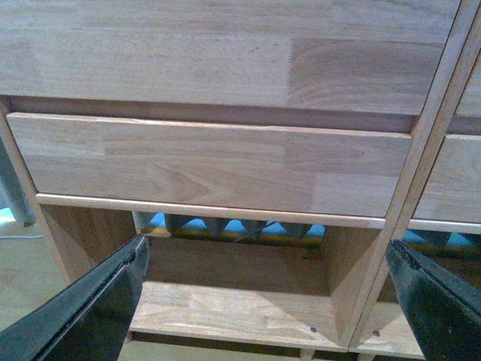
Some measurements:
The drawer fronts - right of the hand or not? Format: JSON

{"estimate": false}

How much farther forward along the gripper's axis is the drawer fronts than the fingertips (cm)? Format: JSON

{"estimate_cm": 30.2}

